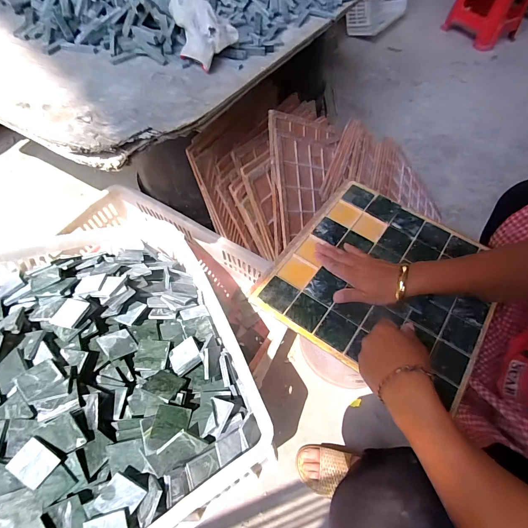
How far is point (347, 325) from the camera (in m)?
0.493
